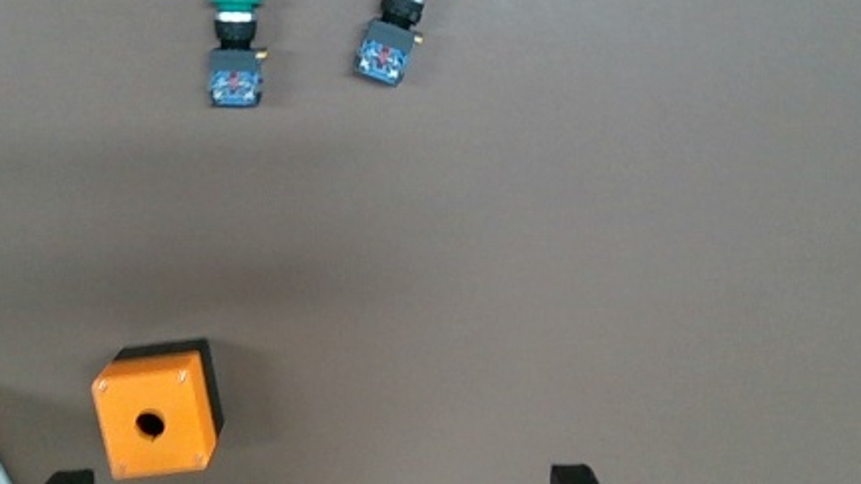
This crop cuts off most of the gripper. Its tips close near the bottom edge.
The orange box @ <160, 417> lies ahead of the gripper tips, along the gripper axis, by 39 cm.
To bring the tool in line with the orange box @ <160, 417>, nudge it left.
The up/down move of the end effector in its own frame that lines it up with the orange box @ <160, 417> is 15 cm down.
